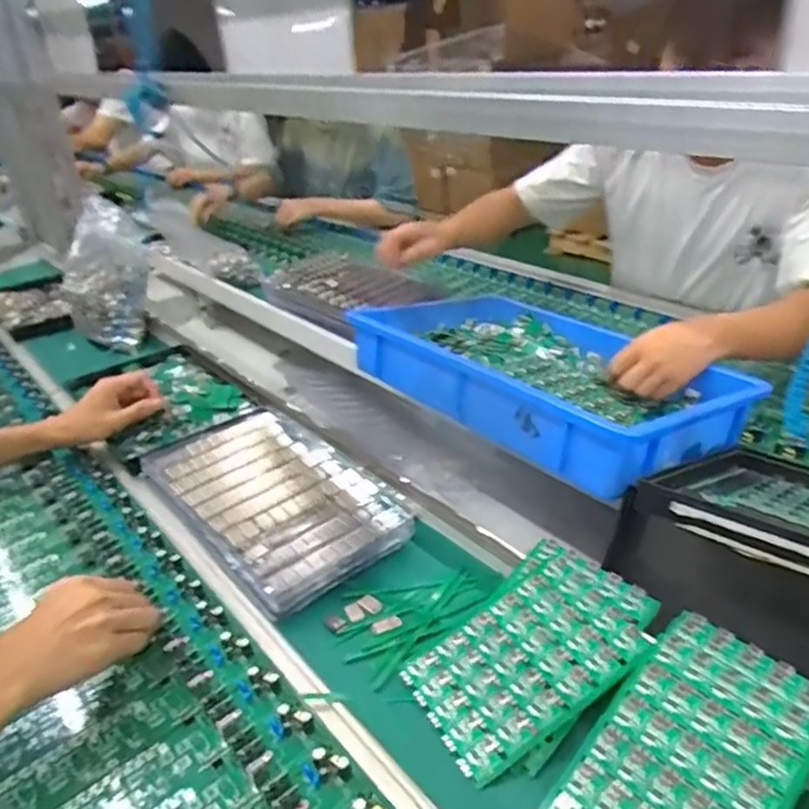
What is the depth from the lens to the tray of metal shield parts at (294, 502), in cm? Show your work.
Edge pixels: (143, 458), (412, 533)
Physical size across the view ≈ 29.8 cm
Apparent size = √((412 − 143)² + (533 − 458)²) = 279 px
Focal length ≈ 660 px
Depth = focal length × physical size ÷ apparent size = 660 × 29.8 ÷ 279 = 70.5 cm
